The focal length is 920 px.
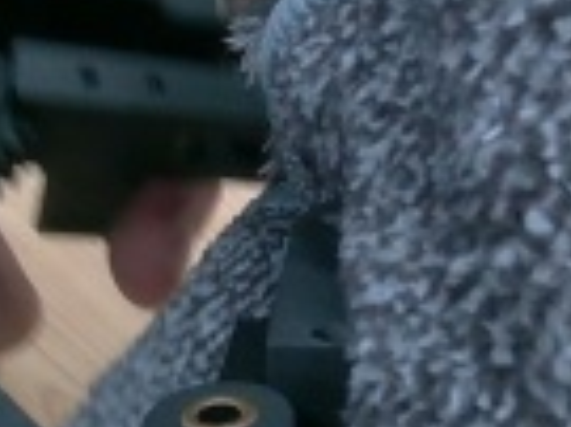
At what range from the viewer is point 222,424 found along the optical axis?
0.246 ft

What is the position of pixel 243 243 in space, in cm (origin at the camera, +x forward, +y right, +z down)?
(10.5, -0.4, 0.3)

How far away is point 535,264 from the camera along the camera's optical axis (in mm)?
68

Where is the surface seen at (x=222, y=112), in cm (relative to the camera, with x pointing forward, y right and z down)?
(14.8, -1.0, -1.6)

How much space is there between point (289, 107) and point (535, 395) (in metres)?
0.04

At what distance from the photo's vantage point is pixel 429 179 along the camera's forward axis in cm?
7.6

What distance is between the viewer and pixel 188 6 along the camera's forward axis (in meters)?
0.16

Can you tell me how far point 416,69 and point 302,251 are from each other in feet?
0.07

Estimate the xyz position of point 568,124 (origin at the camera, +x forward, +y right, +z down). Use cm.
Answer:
(6.8, 2.2, -0.7)

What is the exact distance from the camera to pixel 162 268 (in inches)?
6.54

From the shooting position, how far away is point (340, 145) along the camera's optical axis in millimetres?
88

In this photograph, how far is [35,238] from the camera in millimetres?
333

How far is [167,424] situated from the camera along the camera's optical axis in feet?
0.24

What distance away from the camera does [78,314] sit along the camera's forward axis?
304 mm
